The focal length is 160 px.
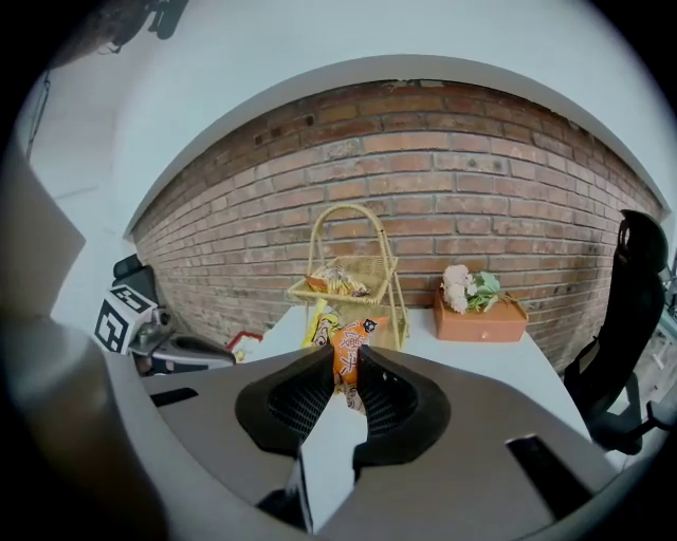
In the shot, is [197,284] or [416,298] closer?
[416,298]

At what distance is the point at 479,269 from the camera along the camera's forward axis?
0.416 m

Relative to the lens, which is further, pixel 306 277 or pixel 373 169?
pixel 373 169

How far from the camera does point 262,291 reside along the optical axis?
0.651 metres

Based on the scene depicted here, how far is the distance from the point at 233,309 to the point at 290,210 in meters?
0.663

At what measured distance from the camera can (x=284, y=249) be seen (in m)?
0.549

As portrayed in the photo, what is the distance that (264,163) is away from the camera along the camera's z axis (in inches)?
17.60

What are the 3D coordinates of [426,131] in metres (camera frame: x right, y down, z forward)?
(0.220, -0.368, 0.320)

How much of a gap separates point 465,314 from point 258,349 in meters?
0.584

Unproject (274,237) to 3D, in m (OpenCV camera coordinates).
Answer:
(-0.251, -0.114, 0.540)

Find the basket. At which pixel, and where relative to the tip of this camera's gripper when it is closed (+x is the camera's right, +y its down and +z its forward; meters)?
(350,278), offset (0.017, -0.038, 0.151)

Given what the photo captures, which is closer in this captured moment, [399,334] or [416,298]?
[399,334]

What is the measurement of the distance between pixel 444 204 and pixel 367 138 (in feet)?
0.915

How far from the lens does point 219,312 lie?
826 mm

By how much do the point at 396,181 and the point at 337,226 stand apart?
21.2 centimetres

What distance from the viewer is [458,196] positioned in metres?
0.363

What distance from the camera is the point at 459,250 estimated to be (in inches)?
16.31

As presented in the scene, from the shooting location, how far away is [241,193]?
1.665 ft
